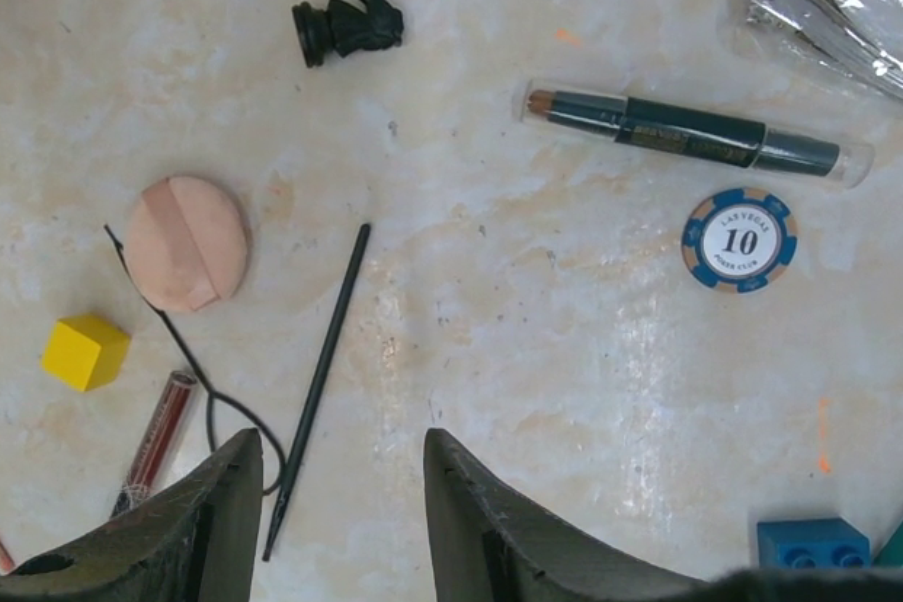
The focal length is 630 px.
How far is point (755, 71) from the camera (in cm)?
23.2
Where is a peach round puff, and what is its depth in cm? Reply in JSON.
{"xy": [188, 243], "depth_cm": 27.5}
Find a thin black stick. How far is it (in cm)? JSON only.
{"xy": [323, 377], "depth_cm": 28.3}
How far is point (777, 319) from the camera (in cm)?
24.5
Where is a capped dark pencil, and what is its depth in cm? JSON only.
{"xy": [688, 134], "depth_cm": 22.7}
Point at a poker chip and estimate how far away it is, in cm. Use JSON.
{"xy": [739, 240], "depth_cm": 24.0}
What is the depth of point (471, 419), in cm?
27.5
